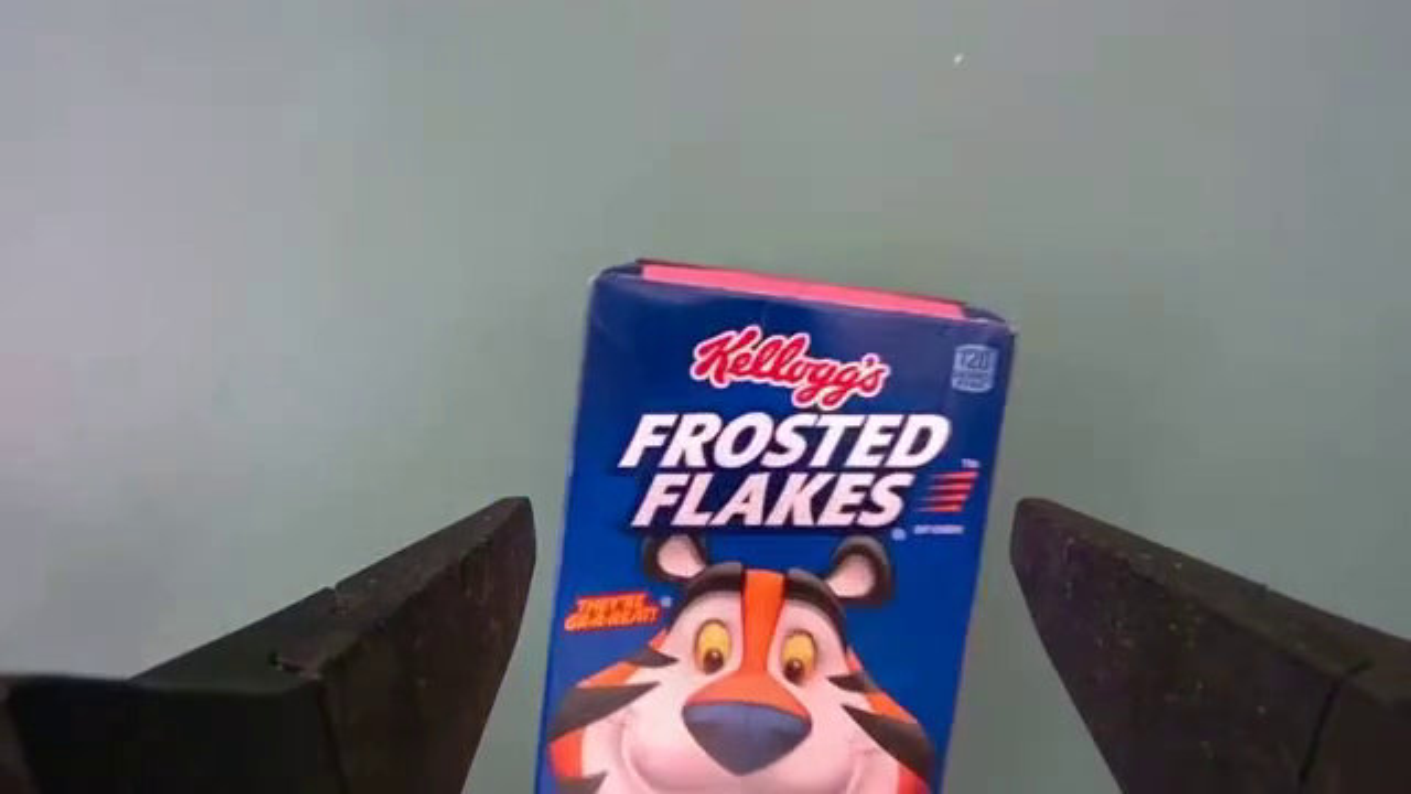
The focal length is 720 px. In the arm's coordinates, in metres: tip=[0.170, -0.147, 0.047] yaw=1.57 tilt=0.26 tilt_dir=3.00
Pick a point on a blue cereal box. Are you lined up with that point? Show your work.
Blue cereal box: pixel (790, 400)
Spot straight below the gripper: (774, 522)
Error right in the picture ≈ 0.002 m
Error up in the picture ≈ 0.019 m
Picture right, in the arm's axes = (cos(yaw), sin(yaw)) = (cos(1.57), sin(1.57)) = (0.001, 1.000)
Picture up, in the arm's axes = (-sin(yaw), cos(yaw)) = (-1.000, 0.001)
Move = error right × picture right + error up × picture up = 0.002 × (0.001, 1.000) + 0.019 × (-1.000, 0.001) = (-0.019, 0.002) m
New position = tip + move = (0.170, -0.147) + (-0.019, 0.002) = (0.151, -0.145) m
Distance to move = √((-0.019)² + 0.002²) = 0.019 m
Lined up (within 0.02 m)? 0.019 < 0.02, so yes
